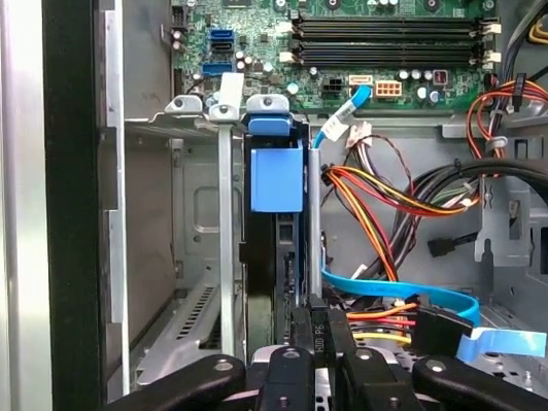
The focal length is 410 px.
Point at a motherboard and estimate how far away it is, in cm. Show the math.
Pixel: (317, 6)
Edges: (173, 14), (495, 14)
Apparent span = 495 − 173 = 322 px
Actual span ≈ 24.2 cm
Depth = focal length × actual span ÷ apparent span = 410 × 24.2 ÷ 322 = 30.8 cm
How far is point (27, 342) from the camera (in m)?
0.327
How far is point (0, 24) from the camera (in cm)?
31.8
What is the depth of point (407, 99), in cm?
30.9
